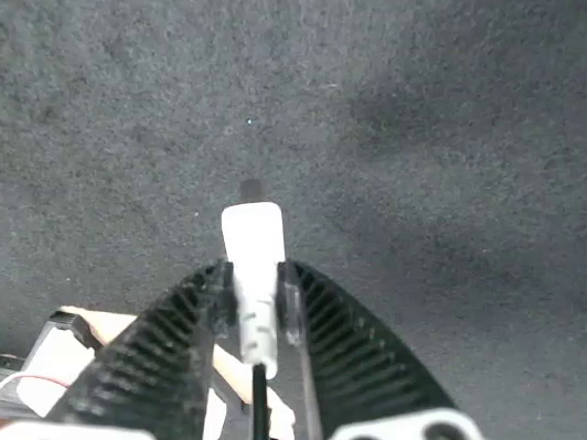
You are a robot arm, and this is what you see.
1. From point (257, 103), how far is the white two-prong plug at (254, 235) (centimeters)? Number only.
4.6
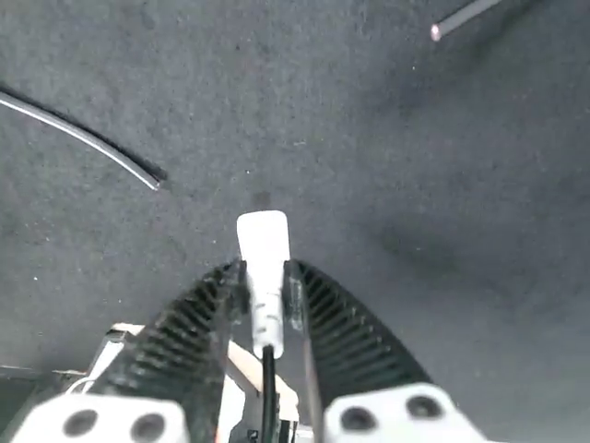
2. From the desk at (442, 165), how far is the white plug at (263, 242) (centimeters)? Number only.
9.3
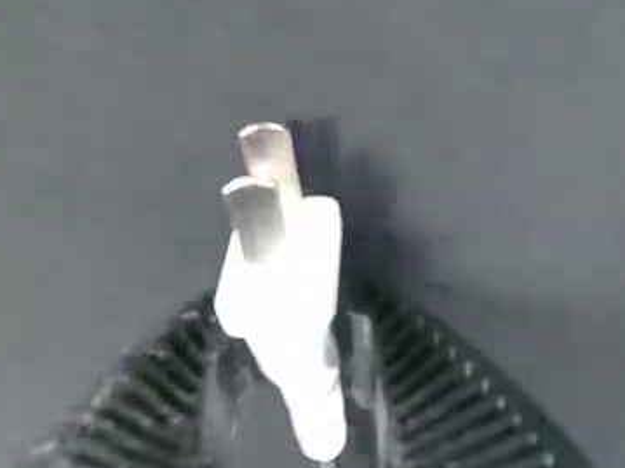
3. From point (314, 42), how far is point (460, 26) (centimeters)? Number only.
1.9
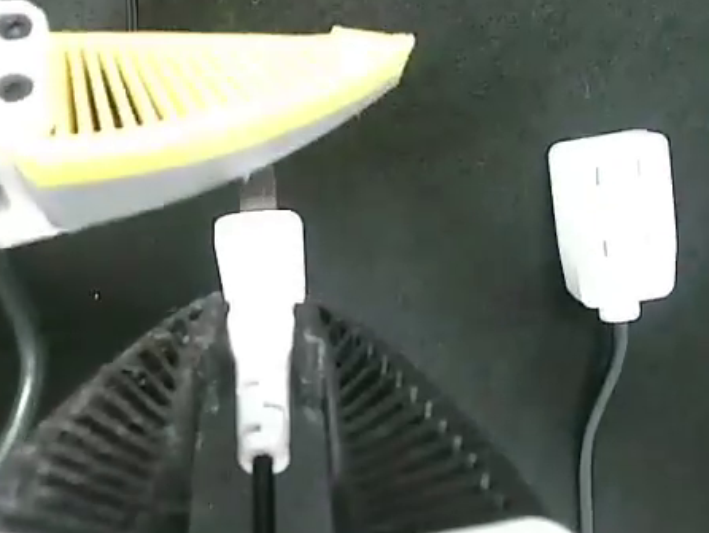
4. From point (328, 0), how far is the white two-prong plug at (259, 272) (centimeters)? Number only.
11.9
